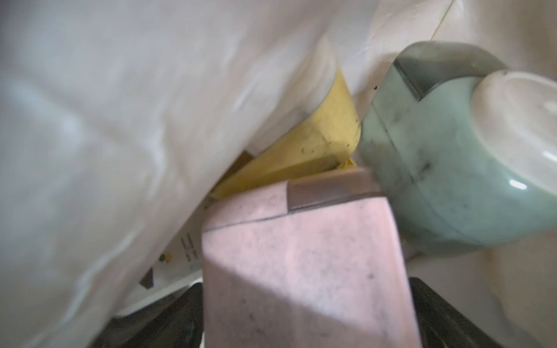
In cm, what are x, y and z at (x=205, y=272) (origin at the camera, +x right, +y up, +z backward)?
(-2.9, -3.5, -7.6)

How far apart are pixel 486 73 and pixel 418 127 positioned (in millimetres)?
29

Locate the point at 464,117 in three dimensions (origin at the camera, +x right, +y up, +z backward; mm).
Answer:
(71, 21, -75)

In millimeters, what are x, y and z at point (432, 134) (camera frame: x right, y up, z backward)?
(67, 17, -87)

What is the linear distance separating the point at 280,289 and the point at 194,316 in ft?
0.154

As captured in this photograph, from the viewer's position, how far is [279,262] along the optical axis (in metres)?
0.069

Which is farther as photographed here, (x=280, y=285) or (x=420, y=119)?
(x=420, y=119)

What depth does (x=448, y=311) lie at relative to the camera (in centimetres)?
7.1

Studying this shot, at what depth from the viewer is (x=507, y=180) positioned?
0.067m

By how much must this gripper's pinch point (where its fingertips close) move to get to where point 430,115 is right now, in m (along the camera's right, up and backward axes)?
(0.066, 0.076, 0.008)

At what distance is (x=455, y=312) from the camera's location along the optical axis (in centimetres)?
7.1

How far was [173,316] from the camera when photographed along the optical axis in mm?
74

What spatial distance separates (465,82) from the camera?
79mm

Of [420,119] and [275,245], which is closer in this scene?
[275,245]

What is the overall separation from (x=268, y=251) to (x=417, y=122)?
0.088m

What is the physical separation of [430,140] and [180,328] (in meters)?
0.130

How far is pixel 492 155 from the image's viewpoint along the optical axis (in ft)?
0.226

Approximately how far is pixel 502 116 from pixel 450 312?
0.220 feet

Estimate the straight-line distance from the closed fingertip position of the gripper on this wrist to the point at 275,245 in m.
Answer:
0.037

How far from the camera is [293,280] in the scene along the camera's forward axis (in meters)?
0.068

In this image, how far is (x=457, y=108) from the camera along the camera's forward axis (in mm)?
78
